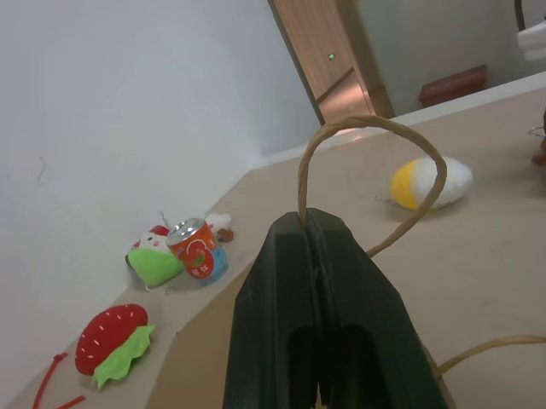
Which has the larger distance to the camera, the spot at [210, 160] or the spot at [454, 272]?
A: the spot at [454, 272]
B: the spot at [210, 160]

B

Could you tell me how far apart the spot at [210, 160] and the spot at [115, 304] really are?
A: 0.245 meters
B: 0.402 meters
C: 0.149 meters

B

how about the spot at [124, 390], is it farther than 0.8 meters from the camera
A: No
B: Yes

A

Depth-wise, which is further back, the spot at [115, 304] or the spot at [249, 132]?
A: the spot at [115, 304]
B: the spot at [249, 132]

B

